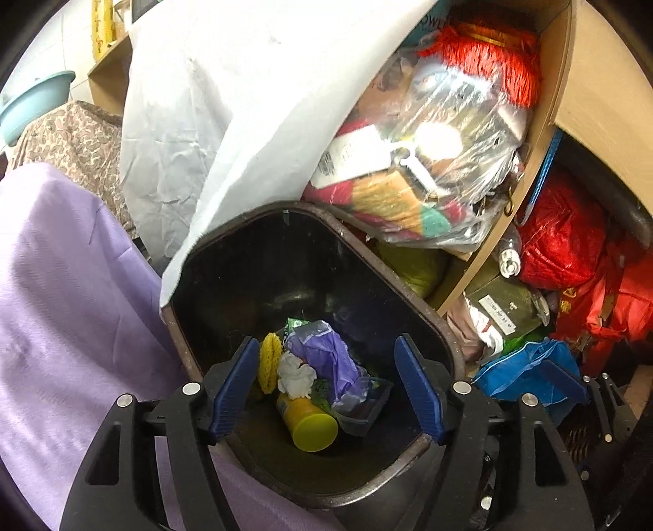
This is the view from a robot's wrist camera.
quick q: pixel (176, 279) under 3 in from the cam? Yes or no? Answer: no
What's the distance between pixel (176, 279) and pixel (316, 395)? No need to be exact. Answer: approx. 11 in
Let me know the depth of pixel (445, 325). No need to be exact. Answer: approx. 8 in
